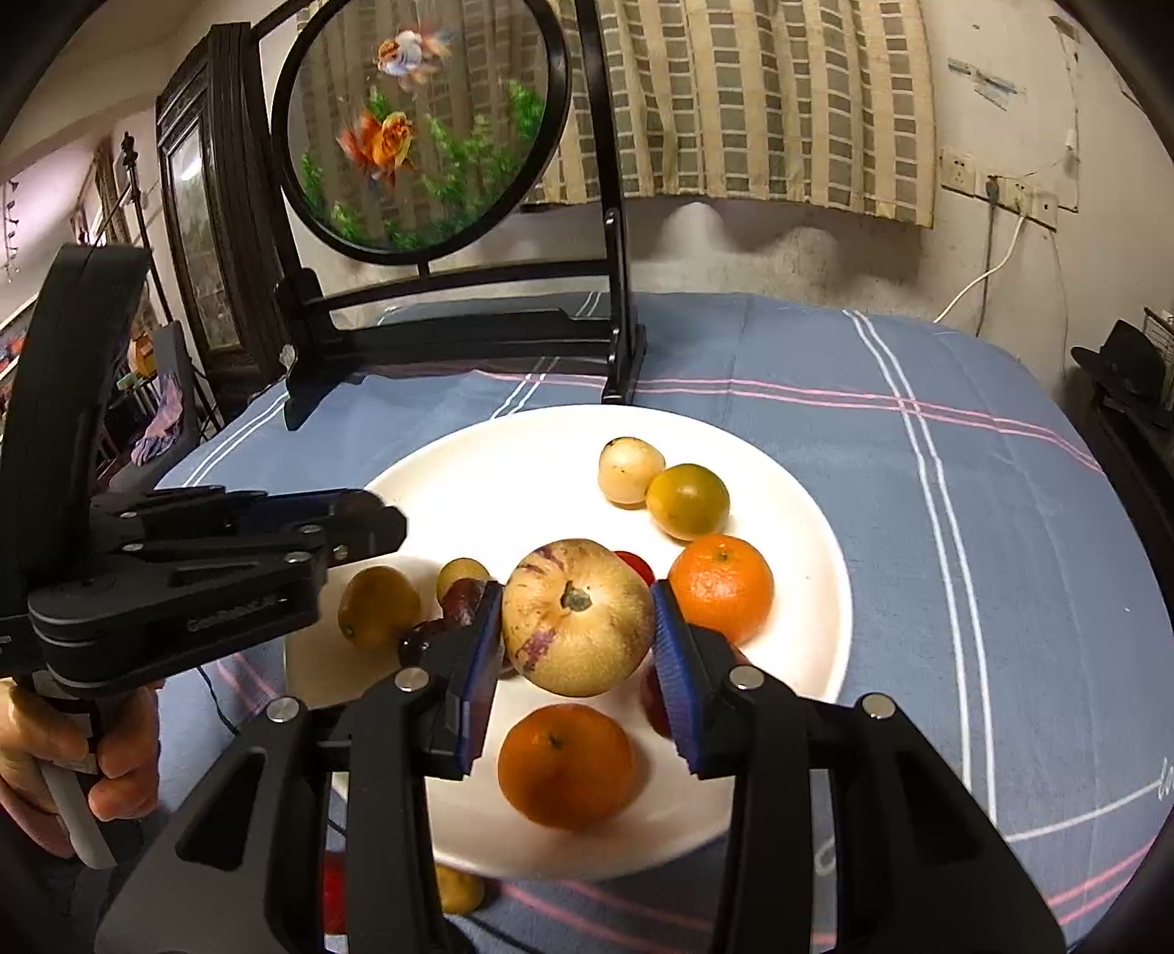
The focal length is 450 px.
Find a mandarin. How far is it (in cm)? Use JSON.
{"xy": [566, 764], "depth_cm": 11.4}
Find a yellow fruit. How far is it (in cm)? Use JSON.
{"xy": [378, 606], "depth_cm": 17.1}
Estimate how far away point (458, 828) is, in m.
0.113
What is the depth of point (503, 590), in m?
0.114
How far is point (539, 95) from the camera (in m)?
0.230
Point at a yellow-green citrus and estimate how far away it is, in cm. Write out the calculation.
Location: (688, 501)
Edges: (650, 515), (726, 486)
Span in the image = sqrt((726 - 650)^2 + (515 - 486)^2) = 81 px
Real span: about 3.9 cm
Distance = focal length * real span / span in the image = 450 * 3.9 / 81 = 21.7 cm
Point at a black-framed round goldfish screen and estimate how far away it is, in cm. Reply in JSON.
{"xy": [423, 125], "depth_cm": 25.6}
